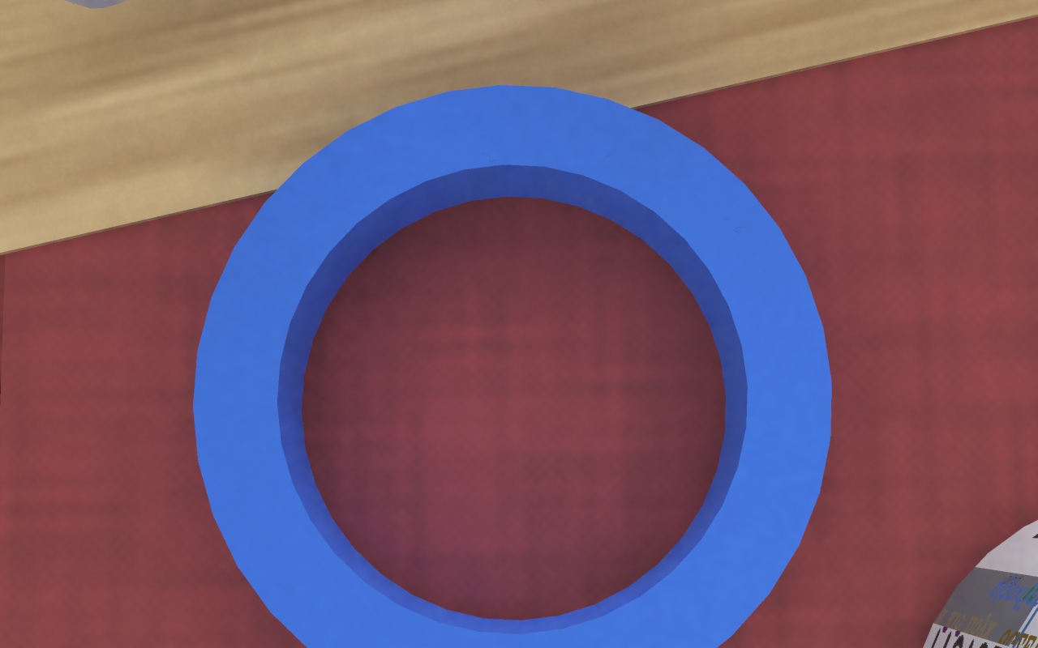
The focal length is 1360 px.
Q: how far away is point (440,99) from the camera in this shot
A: 22.5 centimetres
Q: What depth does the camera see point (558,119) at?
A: 22.5 centimetres
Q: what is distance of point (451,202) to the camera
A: 24.5 centimetres
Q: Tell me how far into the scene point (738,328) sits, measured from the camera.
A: 22.0 centimetres
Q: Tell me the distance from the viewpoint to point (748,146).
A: 25.0 centimetres
